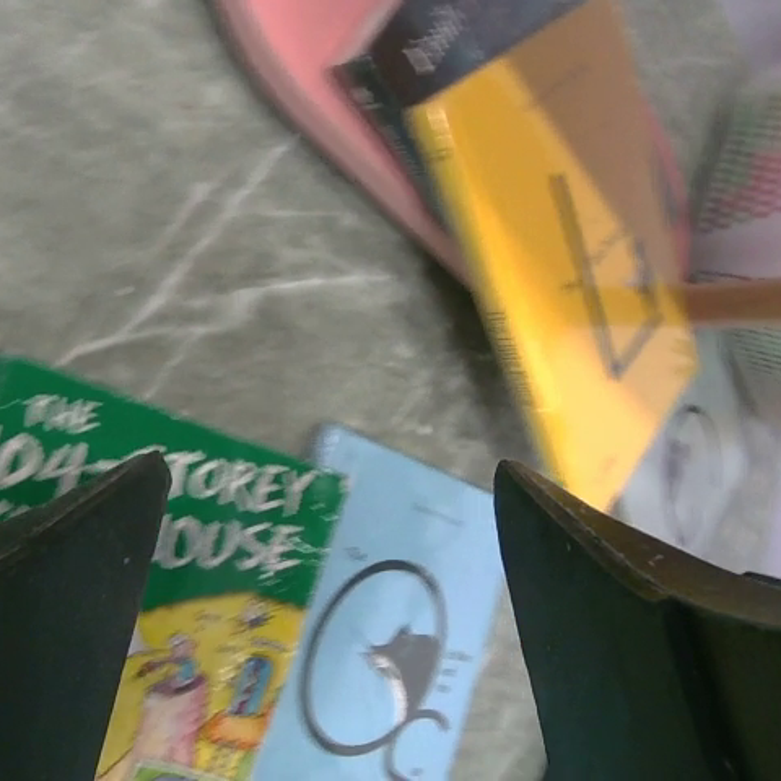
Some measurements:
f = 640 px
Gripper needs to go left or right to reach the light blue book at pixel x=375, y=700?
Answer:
Right.
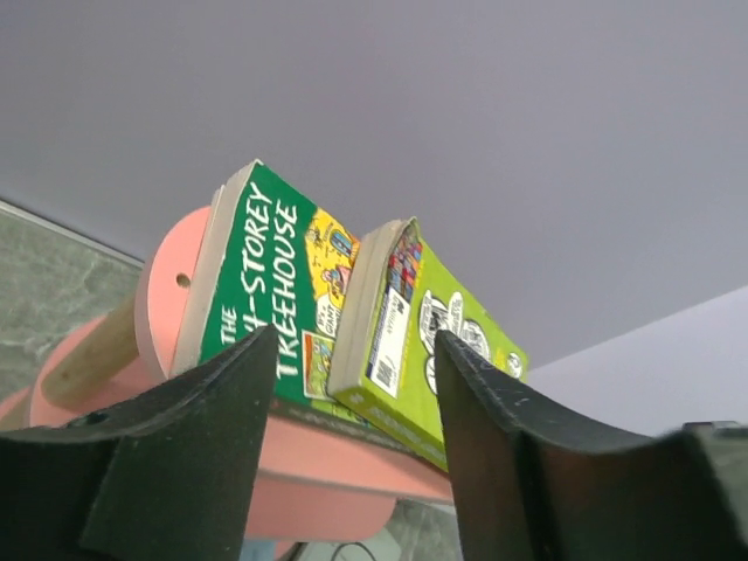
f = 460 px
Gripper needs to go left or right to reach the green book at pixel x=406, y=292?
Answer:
Right.
